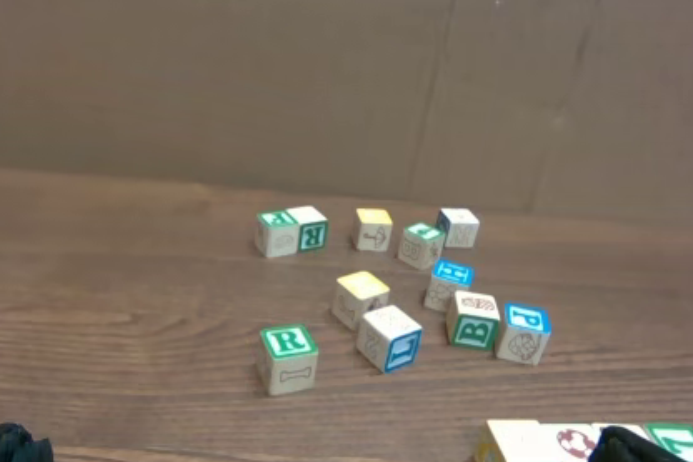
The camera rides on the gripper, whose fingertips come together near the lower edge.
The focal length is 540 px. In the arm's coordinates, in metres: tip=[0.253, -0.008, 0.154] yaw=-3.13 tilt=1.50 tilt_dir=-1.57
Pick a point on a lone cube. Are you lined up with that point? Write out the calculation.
Lone cube: pixel (289, 356)
Where the gripper would land if it went straight down: below the picture
Error right in the picture ≈ 0.008 m
Error up in the picture ≈ 0.188 m
Picture right, in the arm's axes = (cos(yaw), sin(yaw)) = (cos(-3.13), sin(-3.13)) = (-1.000, -0.012)
Picture up, in the arm's axes = (-sin(yaw), cos(yaw)) = (0.012, -1.000)
Move = error right × picture right + error up × picture up = 0.008 × (-1.000, -0.012) + 0.188 × (0.012, -1.000) = (-0.006, -0.188) m
Target = tip + move = (0.253, -0.008) + (-0.006, -0.188) = (0.247, -0.196) m
Length of the move = √((-0.006)² + (-0.188)²) = 0.188 m
Lined up (within 0.02 m)? 0.188 ≥ 0.02, so no
